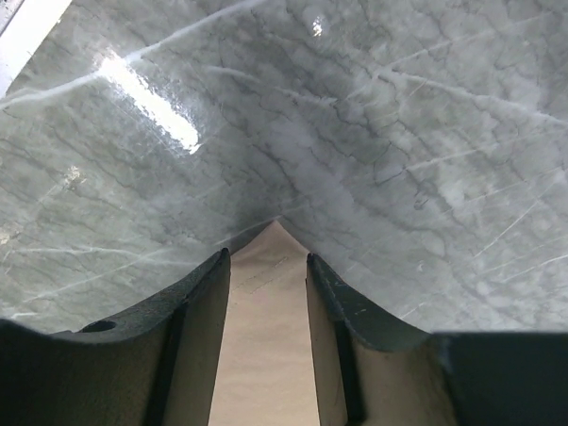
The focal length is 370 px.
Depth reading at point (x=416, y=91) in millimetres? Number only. 131
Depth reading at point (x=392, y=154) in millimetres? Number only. 142
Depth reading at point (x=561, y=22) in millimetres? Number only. 122
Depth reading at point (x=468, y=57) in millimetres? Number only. 126
